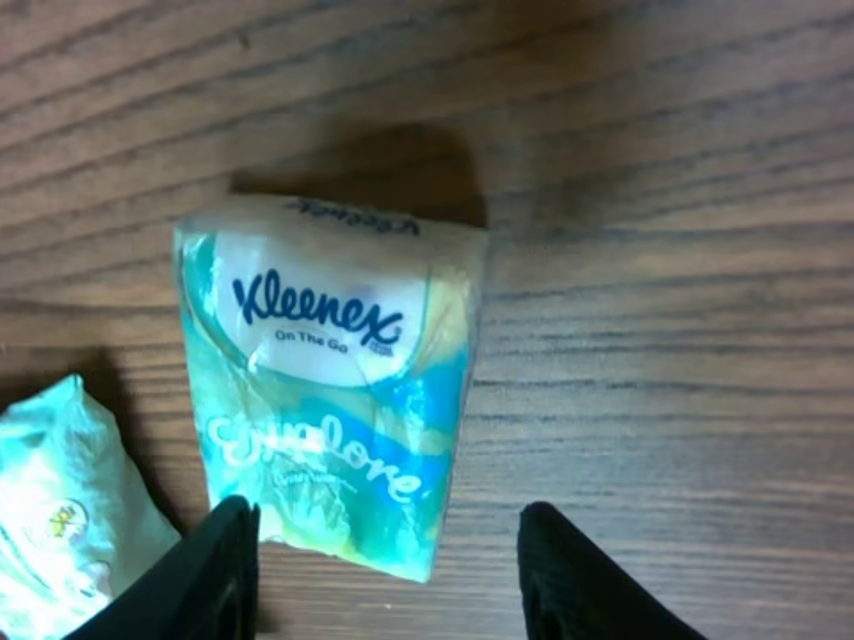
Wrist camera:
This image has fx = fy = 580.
Query: Locate the wipes packet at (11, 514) first; is the small teal pack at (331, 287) on its left or right side in the image?
Result: right
Query: Should the gripper move down or up in the image if it needs to back off from the small teal pack?
Result: down
Query: Down or up in the picture: which way must the small teal pack go to end up at the wipes packet?
Result: down
